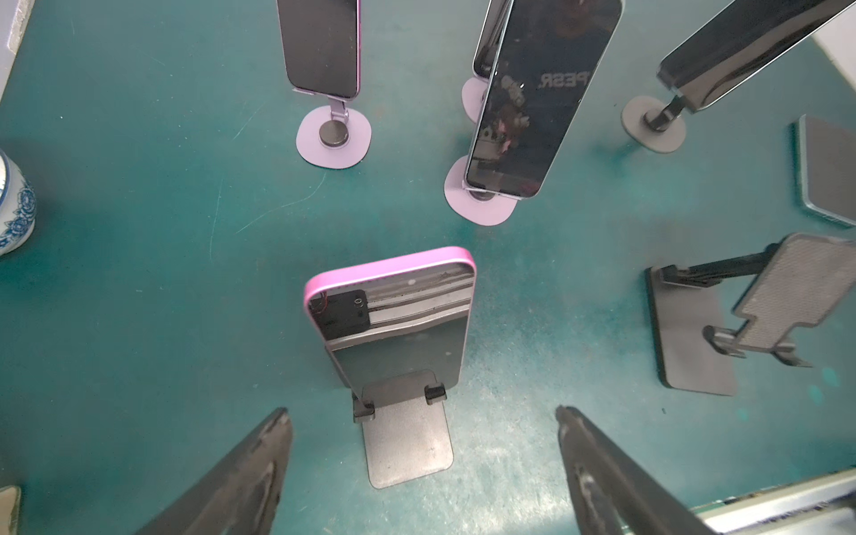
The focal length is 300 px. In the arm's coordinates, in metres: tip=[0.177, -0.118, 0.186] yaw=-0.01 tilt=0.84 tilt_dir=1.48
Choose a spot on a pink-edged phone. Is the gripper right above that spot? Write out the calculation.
Pink-edged phone: pixel (393, 319)
Spot straight below the gripper: (408, 400)
Offset right in the image ≈ -0.010 m
Offset up in the image ≈ 0.037 m
Image right, in the arm's axes = (cos(yaw), sin(yaw)) = (cos(-0.01), sin(-0.01)) = (1.000, -0.010)
Image up, in the arm's axes = (-sin(yaw), cos(yaw)) = (0.010, 1.000)
Move = offset right · image right + offset up · image up = -0.010 · (1.000, -0.010) + 0.037 · (0.010, 1.000) = (-0.010, 0.037) m
Target = tip + move = (0.177, -0.118) + (-0.010, 0.037) = (0.167, -0.081) m
Distance to move = √((-0.010)² + 0.037²) = 0.038 m
Lined up (within 0.02 m)? 0.038 ≥ 0.02, so no
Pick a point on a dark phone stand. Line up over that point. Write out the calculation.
Dark phone stand: pixel (408, 445)
Spot straight below the gripper: (408, 400)
Offset right in the image ≈ 0.002 m
Offset up in the image ≈ -0.034 m
Image right, in the arm's axes = (cos(yaw), sin(yaw)) = (cos(-0.01), sin(-0.01)) = (1.000, -0.010)
Image up, in the arm's axes = (-sin(yaw), cos(yaw)) = (0.010, 1.000)
Move = offset right · image right + offset up · image up = 0.002 · (1.000, -0.010) + (-0.034) · (0.010, 1.000) = (0.002, -0.034) m
Target = tip + move = (0.177, -0.118) + (0.002, -0.034) = (0.179, -0.152) m
Distance to move = √(0.002² + (-0.034)²) = 0.034 m
Lined up already (within 0.02 m)? 0.034 ≥ 0.02, so no
